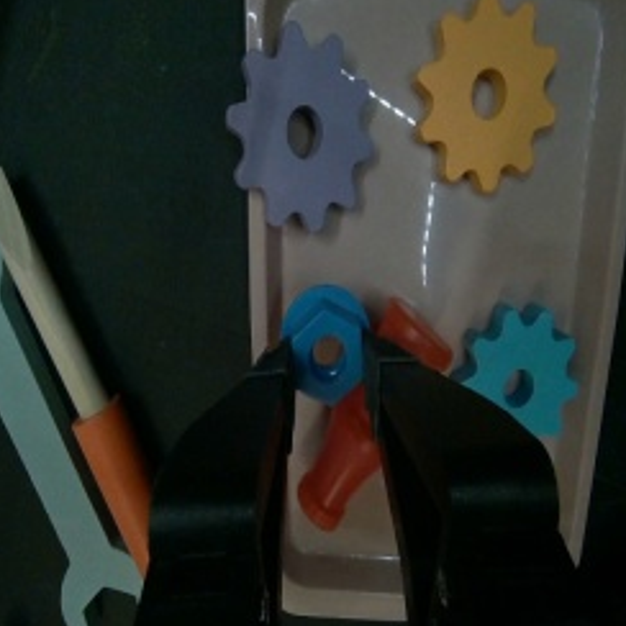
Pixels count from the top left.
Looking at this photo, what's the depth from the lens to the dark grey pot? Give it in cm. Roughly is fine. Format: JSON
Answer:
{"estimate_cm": null}
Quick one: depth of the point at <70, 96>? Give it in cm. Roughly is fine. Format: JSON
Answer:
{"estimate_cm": 15}
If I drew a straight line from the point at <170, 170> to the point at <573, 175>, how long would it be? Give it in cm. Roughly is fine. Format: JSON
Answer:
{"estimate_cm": 15}
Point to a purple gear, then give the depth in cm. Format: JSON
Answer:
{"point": [301, 137], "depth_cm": 15}
